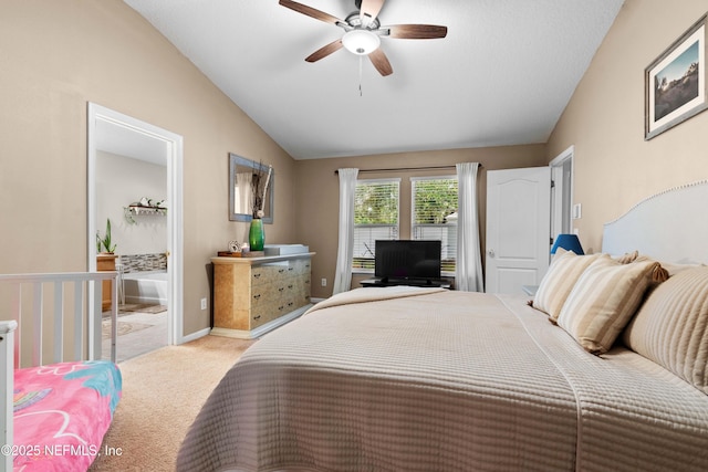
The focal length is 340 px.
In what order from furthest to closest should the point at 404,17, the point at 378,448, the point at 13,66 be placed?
1. the point at 404,17
2. the point at 13,66
3. the point at 378,448

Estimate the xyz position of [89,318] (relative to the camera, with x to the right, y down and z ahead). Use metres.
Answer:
(-1.99, 0.62, 2.54)

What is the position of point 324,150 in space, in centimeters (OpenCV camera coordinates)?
(-44, -129, 510)

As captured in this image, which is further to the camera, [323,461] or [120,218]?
[120,218]

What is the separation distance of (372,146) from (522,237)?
2.32 m

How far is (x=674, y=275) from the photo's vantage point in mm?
1194

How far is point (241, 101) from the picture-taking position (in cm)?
398

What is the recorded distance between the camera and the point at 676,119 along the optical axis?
175 centimetres

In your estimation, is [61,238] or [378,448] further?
[61,238]

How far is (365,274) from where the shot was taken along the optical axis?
512 cm

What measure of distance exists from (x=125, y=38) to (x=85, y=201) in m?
1.40

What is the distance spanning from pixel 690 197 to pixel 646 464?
1364mm

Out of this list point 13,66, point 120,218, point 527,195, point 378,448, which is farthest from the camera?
point 120,218

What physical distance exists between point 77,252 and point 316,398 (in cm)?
237

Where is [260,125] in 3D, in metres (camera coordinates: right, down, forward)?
(-1.24, -1.47, 4.49)

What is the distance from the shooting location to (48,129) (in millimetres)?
2234

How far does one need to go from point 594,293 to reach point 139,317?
5032mm

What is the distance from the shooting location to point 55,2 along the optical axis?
2271 mm

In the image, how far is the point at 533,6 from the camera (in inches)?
97.1

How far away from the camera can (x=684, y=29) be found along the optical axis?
5.64 feet

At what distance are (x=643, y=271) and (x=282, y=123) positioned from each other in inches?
159

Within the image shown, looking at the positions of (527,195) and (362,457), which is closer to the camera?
(362,457)

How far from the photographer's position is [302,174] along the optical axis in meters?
5.43
